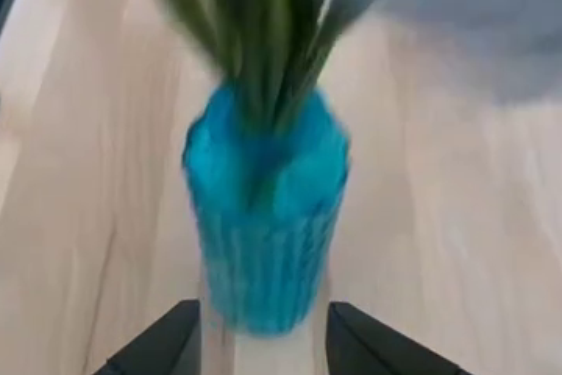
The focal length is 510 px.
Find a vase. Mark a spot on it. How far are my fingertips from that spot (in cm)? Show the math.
Where the fingertips would meet: at (267, 318), depth ~ 10.9 cm
Vase: at (264, 221), depth ~ 15.5 cm
Forward = object depth - fingertip depth = 15.5 - 10.9 = 4.6 cm
Right of the fingertips ~ 0.4 cm
Down from the fingertips ~ -2.2 cm
Total distance = sqrt(forward**2 + right**2 + down**2) = sqrt(4.6**2 + 0.4**2 + (-2.2)**2) = 5.1 cm
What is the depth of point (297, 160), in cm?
14.8
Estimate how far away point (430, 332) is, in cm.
24.2
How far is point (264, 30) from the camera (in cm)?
11.6
